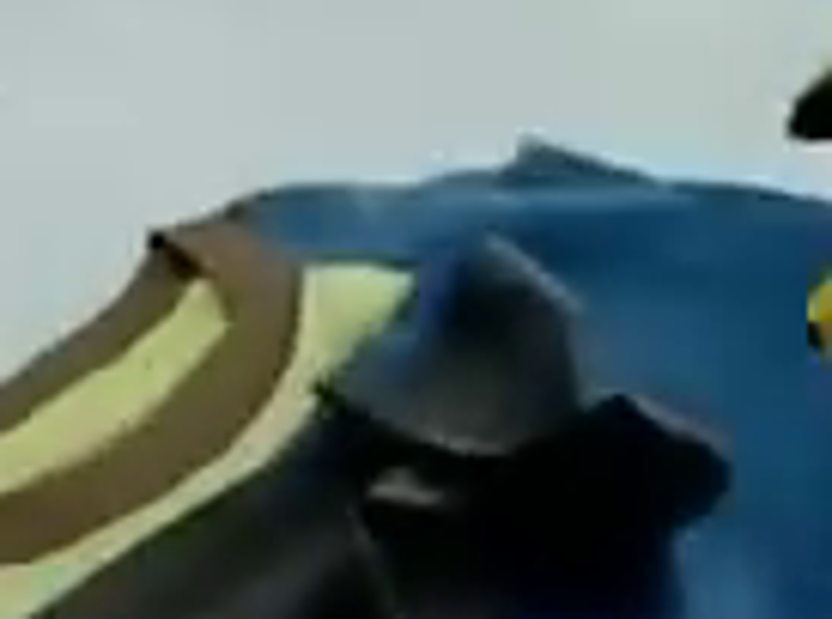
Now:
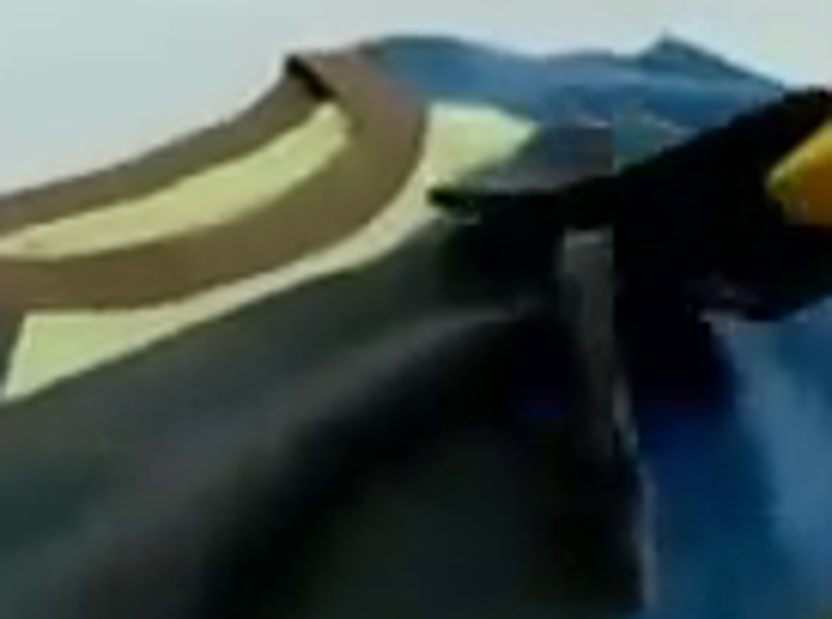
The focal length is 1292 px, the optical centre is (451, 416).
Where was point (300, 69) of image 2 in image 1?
[166, 247]
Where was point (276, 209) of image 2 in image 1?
[158, 420]
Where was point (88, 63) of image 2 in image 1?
out of view
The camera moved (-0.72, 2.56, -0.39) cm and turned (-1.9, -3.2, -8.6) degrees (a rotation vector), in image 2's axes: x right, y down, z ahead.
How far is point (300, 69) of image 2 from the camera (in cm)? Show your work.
Match in image 1: (166, 247)
Lens distortion: too large to triangulate
Estimated depth ≈ 31.9 cm
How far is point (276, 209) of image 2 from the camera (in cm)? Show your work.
Match in image 1: (158, 420)
Lens distortion: small
With the camera's turn undone = (158, 420) rotated by (1.9, 3.2, 8.6) degrees = (238, 339)
Parallax in y = 339 - 209 = 130 px
Pixels from centre = 339 - 416 = -77 px
Depth = (focal length × move down - pixels from centre × move ahead) / parallax = (1292 × 2.56 - (-77) × (-0.39)) / 130 = (3307.52 - 30.03) / 130 = 3277.49 / 130 = 25.2 cm
